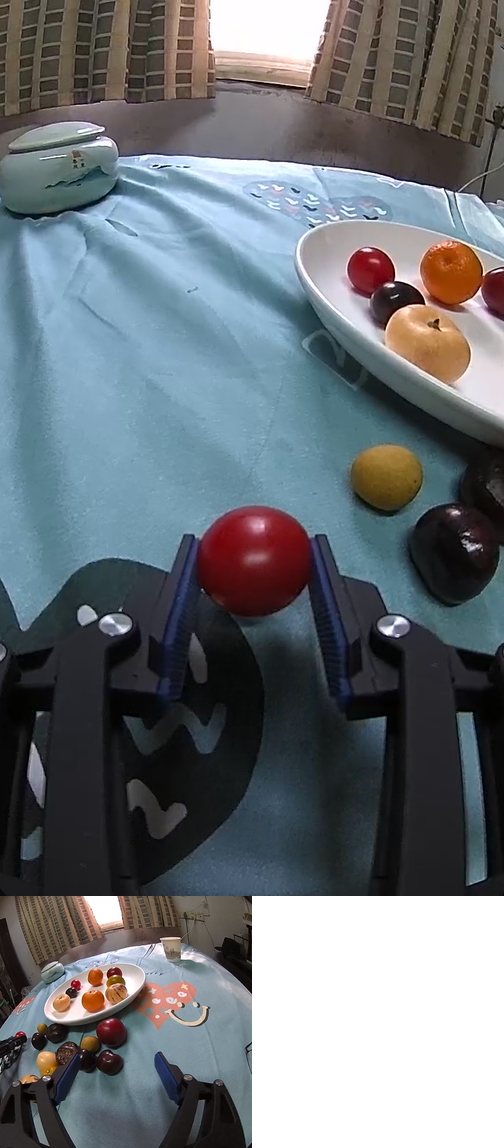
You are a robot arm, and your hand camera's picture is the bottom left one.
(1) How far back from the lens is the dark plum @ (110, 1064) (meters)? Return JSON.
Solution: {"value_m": 0.133}
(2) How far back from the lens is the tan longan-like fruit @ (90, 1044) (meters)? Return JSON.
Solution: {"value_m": 0.159}
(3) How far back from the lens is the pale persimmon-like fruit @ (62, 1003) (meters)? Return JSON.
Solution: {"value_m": 0.242}
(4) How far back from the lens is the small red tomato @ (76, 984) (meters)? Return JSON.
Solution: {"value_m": 0.307}
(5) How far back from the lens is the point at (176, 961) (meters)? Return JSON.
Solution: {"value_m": 0.341}
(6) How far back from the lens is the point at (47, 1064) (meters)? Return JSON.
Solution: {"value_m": 0.137}
